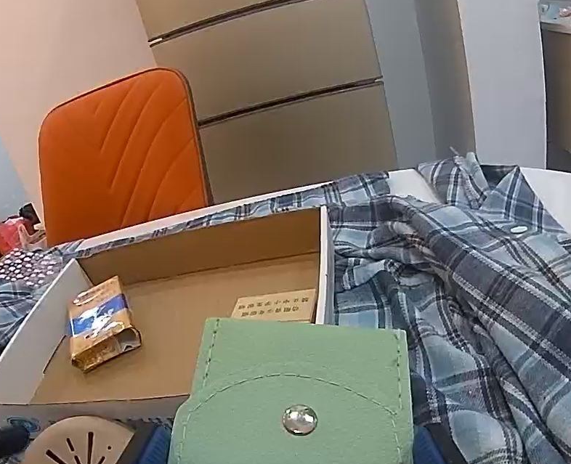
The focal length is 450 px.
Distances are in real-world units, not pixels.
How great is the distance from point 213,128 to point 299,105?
22.5cm

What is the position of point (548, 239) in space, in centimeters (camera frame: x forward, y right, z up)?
(27.3, 18.2, 0.2)

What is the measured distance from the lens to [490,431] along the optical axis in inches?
6.84

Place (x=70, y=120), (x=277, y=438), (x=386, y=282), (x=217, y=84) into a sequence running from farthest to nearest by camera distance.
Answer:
(x=217, y=84)
(x=70, y=120)
(x=386, y=282)
(x=277, y=438)

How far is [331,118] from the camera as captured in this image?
1104 millimetres

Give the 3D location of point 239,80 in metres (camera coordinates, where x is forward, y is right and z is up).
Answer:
(1.065, -0.113, 0.380)

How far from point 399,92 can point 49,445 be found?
1635mm

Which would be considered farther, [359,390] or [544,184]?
[544,184]

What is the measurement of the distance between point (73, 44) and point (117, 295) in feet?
4.988

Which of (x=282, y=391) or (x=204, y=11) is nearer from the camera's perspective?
(x=282, y=391)

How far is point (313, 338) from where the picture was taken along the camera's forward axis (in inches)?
5.75

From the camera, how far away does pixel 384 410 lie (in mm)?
122

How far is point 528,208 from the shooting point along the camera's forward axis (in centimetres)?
34.8

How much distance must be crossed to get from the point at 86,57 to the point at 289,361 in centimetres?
171.3

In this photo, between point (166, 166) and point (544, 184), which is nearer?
point (544, 184)

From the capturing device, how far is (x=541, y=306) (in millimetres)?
210

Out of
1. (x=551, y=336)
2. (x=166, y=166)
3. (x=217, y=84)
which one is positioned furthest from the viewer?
(x=217, y=84)

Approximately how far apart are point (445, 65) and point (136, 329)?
1299 mm

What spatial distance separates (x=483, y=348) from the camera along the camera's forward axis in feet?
0.741

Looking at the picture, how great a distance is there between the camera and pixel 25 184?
174.3 centimetres

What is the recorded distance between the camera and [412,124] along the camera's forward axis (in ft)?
5.391

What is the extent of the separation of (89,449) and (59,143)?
23.05 inches

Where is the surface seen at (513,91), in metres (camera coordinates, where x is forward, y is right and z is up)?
(1.110, 0.634, 0.424)
